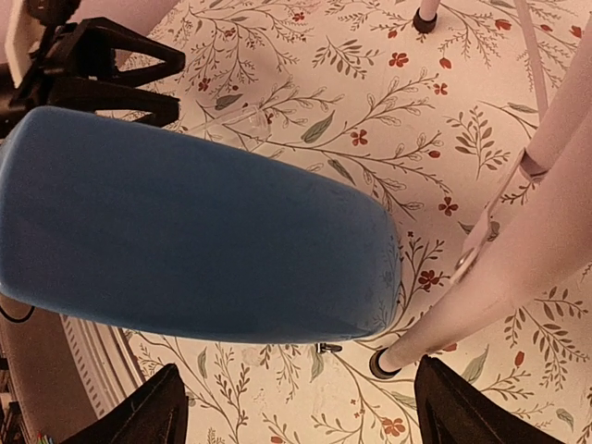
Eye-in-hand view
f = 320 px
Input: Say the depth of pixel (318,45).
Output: About 26.5 cm
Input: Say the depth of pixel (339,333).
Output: About 12.7 cm
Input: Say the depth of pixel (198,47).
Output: About 34.3 cm
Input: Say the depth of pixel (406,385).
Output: About 17.9 cm
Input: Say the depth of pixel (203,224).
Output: About 7.4 cm
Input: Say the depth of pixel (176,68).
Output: About 20.7 cm
